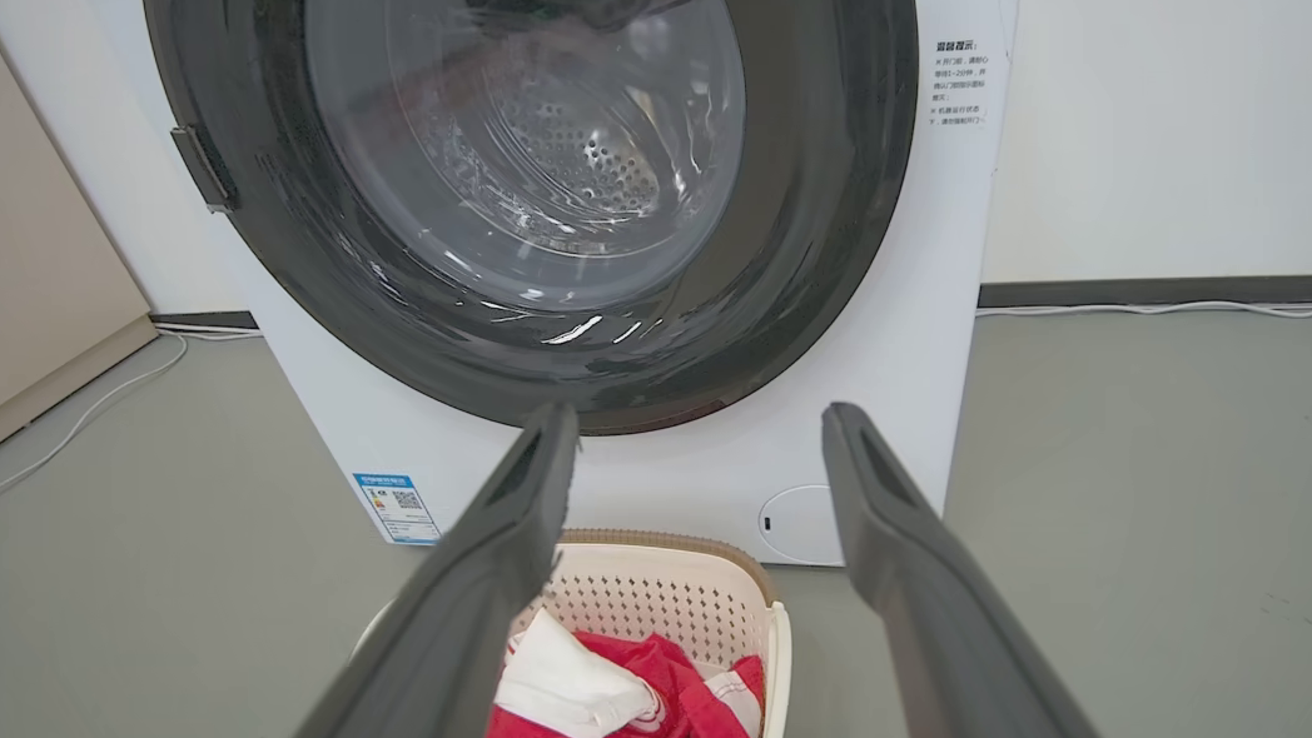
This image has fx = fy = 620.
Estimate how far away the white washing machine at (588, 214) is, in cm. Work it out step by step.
Real size ~ 53.3 cm
Edges: (223, 214), (985, 214)
Size in pixels = 985 - 223 = 762 px
Depth = focal length * real size / size in pixels = 620 * 53.3 / 762 = 43.4 cm
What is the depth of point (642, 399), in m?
0.476
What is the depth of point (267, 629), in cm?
63.8
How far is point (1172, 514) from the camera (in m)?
0.618
